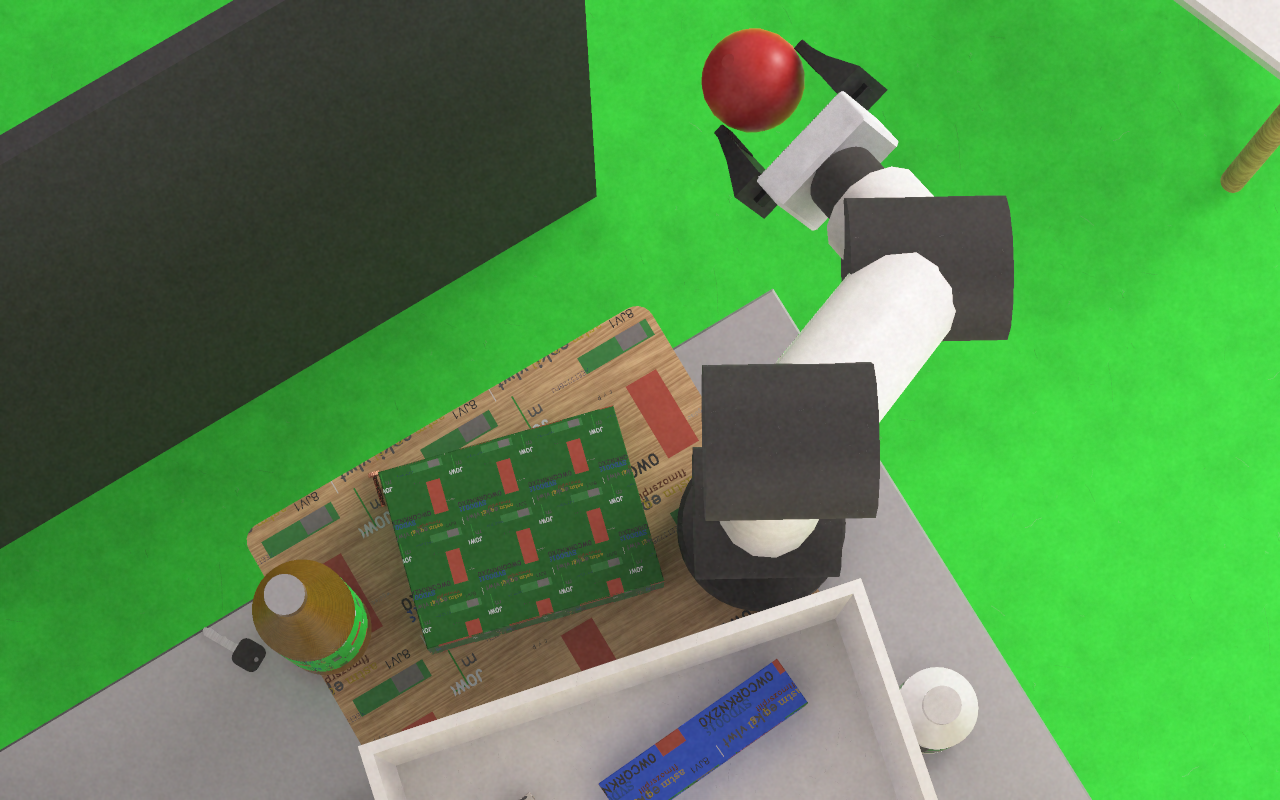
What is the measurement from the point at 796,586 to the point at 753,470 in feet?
1.67

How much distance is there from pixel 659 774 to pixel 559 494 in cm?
24.1

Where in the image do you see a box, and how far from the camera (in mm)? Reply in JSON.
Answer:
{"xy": [521, 530], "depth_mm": 2495}

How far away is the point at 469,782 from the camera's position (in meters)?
2.52

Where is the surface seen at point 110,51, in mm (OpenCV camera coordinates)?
(-612, -403, 3554)

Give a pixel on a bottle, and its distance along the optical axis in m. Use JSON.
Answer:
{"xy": [311, 617], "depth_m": 2.309}

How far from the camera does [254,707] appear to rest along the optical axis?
99.70 inches

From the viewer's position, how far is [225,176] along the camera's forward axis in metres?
2.62

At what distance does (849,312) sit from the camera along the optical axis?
2.11 meters

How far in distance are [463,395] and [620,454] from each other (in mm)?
1005

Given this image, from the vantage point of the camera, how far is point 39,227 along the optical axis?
2.46m

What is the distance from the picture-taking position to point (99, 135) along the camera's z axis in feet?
7.67

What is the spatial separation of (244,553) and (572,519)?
3.428ft

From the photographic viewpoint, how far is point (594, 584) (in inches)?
97.94

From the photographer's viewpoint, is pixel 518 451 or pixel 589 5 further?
pixel 589 5

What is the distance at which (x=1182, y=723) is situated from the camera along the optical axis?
3432 millimetres

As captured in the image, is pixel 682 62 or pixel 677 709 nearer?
pixel 677 709

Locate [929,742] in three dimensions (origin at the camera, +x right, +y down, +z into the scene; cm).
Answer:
(22.9, 27.1, 243.2)
